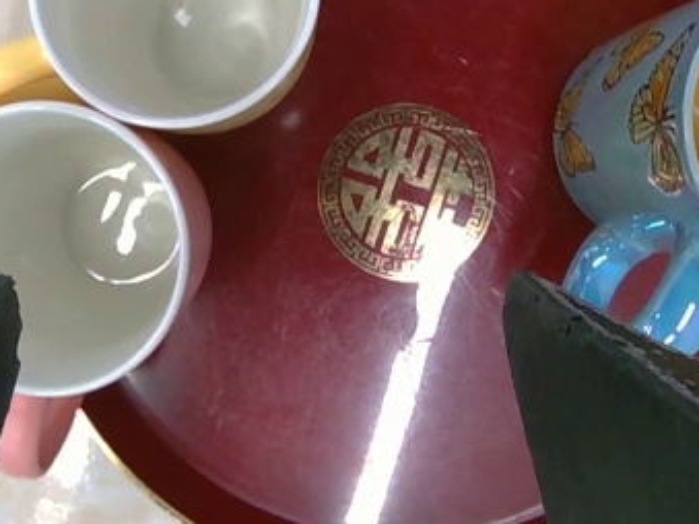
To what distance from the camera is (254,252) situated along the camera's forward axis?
0.323 meters

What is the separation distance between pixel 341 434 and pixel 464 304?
7.2cm

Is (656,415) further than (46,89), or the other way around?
(46,89)

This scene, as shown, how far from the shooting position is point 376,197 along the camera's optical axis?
1.060 ft

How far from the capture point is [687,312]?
229mm

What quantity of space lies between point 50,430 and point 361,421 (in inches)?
5.11

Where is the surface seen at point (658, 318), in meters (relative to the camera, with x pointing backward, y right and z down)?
(-0.232, 0.085, 0.015)

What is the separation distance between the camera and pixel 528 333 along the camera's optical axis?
0.141 meters

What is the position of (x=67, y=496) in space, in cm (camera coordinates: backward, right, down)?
(-33.4, -11.7, 9.6)

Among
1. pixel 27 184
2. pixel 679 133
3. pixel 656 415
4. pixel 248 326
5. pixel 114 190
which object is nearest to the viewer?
pixel 656 415

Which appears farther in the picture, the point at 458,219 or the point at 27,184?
the point at 458,219

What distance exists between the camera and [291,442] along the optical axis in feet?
1.087

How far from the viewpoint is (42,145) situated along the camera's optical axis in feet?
0.799

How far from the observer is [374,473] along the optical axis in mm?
335

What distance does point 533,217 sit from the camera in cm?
32.7

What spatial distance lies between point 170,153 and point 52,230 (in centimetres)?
7.8

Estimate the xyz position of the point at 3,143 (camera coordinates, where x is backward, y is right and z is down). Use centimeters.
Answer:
(-22.6, -10.1, -3.4)

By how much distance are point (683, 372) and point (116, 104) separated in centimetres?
16.3

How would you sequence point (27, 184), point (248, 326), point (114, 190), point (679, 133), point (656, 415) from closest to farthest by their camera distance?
point (656, 415) < point (679, 133) < point (27, 184) < point (114, 190) < point (248, 326)

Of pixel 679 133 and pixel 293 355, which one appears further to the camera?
pixel 293 355

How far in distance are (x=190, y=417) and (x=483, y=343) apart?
121 mm

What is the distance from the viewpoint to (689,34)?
21.7cm

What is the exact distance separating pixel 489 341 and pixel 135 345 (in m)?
0.156
